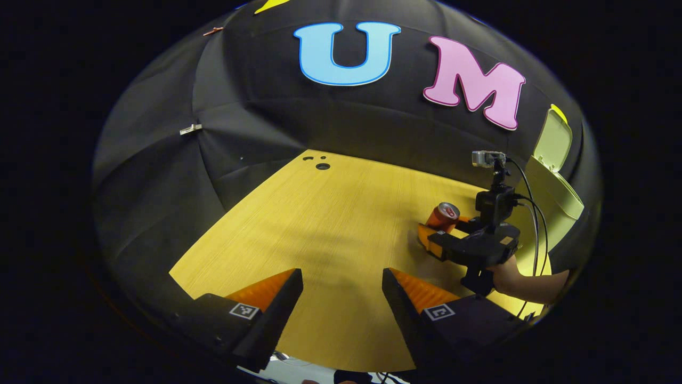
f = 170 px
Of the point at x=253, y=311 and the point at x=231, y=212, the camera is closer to the point at x=253, y=311.
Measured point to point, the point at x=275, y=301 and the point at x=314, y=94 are 61.7 cm apart.
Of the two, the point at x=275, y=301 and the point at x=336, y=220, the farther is the point at x=336, y=220.
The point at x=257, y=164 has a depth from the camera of 69.5 cm.
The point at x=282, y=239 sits 34.7 cm from the camera.
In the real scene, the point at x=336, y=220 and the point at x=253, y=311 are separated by 35.1 cm, point to point.
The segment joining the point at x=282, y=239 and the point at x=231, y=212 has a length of 18.2 cm.
